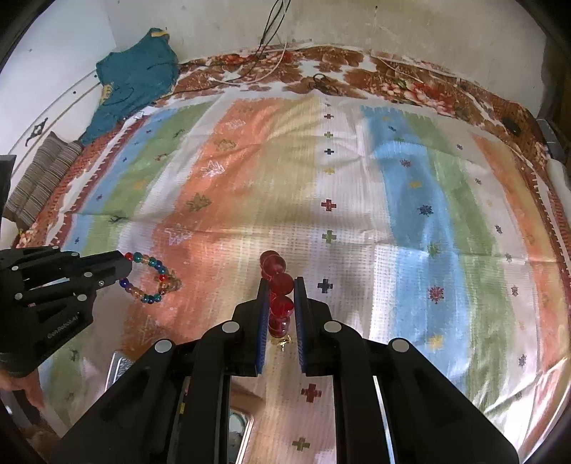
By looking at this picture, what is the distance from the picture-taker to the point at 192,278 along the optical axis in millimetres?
245

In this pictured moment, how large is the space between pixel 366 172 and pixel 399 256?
14.6cm

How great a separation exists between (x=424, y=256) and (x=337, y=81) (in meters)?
0.54

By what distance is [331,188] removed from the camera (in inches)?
11.65

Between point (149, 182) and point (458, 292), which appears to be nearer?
point (458, 292)

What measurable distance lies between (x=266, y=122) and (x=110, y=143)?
1.641 feet

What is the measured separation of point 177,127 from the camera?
431 millimetres

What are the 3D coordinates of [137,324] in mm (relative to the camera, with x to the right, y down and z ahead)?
(-180, 111, 205)

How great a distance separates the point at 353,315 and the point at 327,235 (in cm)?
9.5

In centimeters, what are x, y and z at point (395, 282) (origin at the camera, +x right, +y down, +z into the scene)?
(12.4, 5.5, 22.0)

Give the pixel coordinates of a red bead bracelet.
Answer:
(280, 289)

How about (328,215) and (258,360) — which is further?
(328,215)

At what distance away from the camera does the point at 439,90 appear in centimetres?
46.6

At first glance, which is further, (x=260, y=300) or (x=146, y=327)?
(x=146, y=327)

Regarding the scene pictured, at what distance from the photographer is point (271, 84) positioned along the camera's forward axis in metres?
0.52

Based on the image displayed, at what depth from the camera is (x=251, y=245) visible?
0.837ft

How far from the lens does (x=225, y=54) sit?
0.64m

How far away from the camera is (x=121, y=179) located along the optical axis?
355 mm
